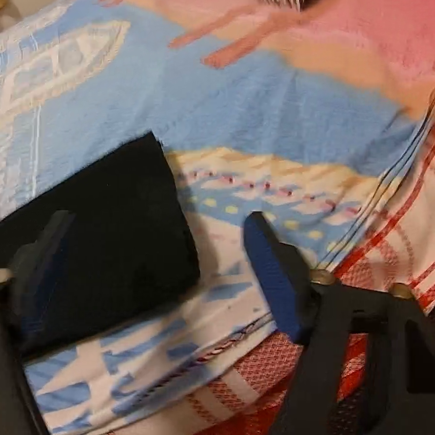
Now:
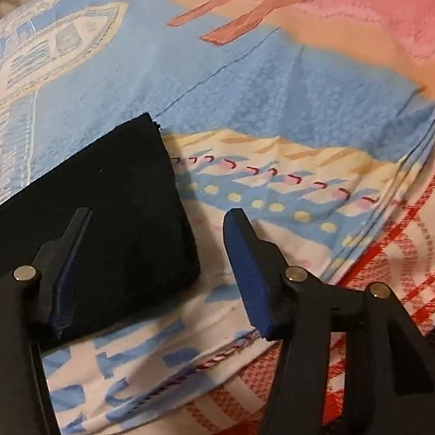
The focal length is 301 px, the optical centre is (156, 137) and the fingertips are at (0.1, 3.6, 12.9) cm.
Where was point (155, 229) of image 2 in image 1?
[159, 237]
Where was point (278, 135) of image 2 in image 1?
[272, 153]
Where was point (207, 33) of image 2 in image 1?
[206, 55]
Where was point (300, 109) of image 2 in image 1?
[292, 129]
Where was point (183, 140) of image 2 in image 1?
[184, 157]
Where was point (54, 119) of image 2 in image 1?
[59, 135]
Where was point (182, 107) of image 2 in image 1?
[183, 126]
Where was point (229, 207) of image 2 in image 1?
[227, 217]
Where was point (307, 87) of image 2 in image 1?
[299, 109]
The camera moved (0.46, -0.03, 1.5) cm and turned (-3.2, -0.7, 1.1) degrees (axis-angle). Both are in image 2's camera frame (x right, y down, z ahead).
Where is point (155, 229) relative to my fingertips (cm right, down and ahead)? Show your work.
In image 1: (159, 237)
Lens distortion: small
Without the rotation = (159, 237) rotated by (3.2, 0.7, -1.1) degrees = (164, 219)
Disparity in y = 219 - 229 = -10 px
Pixels from centre = 219 - 137 = 82 px
Depth = (focal length * move down - pixels from centre * move ahead) / disparity = (301 * (-0.03) - 82 * 1.5) / (-10) = (-9.03 - 123) / (-10) = -132.03 / (-10) = 13.2 cm
Right of the camera ≈ -0.1 cm
Down from the camera ≈ 4.2 cm
Offset = (right, down, depth) - fingertips = (-0.1, 4.2, 13.2) - (0.1, 3.6, 12.9) = (-0.2, 0.6, 0.3) cm
Is that point where the fingertips would close? yes
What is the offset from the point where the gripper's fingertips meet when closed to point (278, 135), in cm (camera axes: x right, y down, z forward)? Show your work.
In image 1: (272, 153)
Lens distortion: small
Without the rotation = (272, 153) rotated by (3.2, 0.7, -1.1) degrees = (276, 134)
Disparity in x = 276 - 278 = -2 px, too small to triangulate
Depth ≈ 14.9 cm
Right of the camera ≈ 6.4 cm
Down from the camera ≈ -0.1 cm
Offset = (right, down, depth) - fingertips = (6.4, -0.1, 14.9) - (0.1, 3.6, 12.9) = (6.3, -3.7, 2.0) cm
Is that point where the fingertips would close? no
